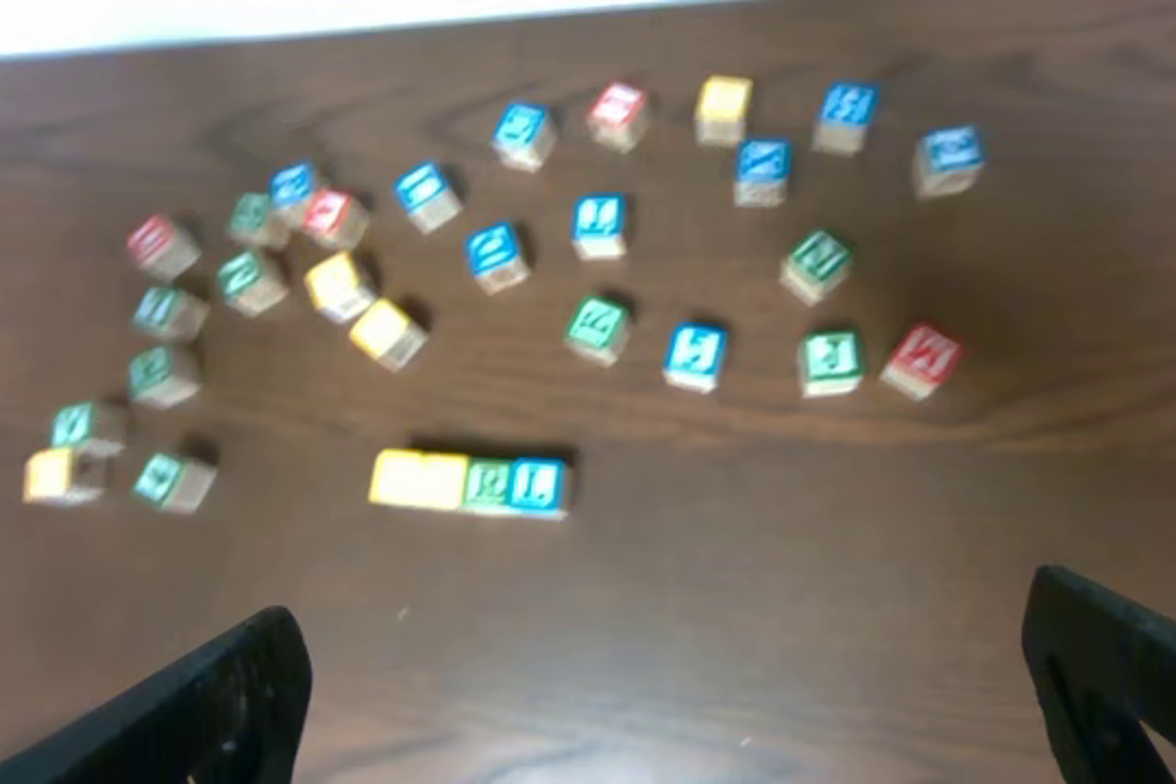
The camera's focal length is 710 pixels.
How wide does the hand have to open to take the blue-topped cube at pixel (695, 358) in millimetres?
33

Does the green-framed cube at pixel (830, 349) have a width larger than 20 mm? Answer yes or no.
yes

